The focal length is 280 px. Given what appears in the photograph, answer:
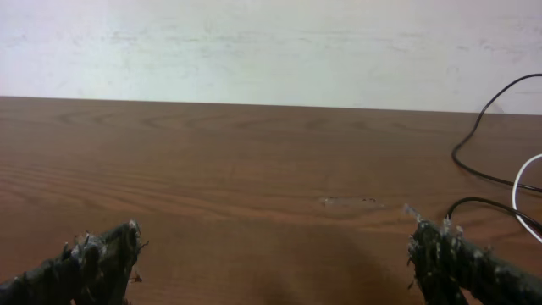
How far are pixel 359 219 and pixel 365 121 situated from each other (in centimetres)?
27.6

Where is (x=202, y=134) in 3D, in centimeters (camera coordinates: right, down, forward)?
(-12.2, -3.1, 51.3)

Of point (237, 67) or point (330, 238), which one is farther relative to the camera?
point (237, 67)

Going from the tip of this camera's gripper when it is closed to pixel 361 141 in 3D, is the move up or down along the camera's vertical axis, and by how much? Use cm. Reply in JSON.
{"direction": "up", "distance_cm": 5.3}

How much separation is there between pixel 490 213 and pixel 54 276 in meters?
0.42

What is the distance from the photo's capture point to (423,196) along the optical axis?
357 millimetres

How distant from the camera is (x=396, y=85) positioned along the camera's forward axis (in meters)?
0.57

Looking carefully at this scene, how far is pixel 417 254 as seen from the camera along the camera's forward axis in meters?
0.09

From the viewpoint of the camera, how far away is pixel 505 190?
0.36m

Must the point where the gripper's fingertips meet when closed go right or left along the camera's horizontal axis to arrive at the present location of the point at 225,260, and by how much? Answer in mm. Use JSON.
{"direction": "left", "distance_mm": 44}

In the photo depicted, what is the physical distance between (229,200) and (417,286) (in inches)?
8.88

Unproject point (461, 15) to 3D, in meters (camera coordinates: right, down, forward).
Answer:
(0.351, -0.245, 0.493)

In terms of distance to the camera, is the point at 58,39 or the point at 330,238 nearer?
the point at 330,238

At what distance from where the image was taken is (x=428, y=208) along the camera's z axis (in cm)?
33.7

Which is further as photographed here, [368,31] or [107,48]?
[107,48]

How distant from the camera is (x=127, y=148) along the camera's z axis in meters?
0.47

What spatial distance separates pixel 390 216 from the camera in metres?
0.33

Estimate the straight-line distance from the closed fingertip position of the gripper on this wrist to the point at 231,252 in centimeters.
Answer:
21.2

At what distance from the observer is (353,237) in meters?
0.30

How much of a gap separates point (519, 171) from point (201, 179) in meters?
0.47

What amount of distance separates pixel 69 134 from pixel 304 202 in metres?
0.47

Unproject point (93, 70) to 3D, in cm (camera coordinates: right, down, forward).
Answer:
(-40.6, -18.7, 63.4)

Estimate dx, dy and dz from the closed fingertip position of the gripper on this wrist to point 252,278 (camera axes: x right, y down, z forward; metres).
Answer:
(-0.015, 0.088, 0.170)

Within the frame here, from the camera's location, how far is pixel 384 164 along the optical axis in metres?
0.42

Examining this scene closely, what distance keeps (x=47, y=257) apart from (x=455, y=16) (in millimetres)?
707

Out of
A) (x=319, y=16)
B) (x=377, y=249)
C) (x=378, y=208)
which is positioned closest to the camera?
(x=377, y=249)

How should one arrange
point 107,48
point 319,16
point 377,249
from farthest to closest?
point 107,48 > point 319,16 > point 377,249
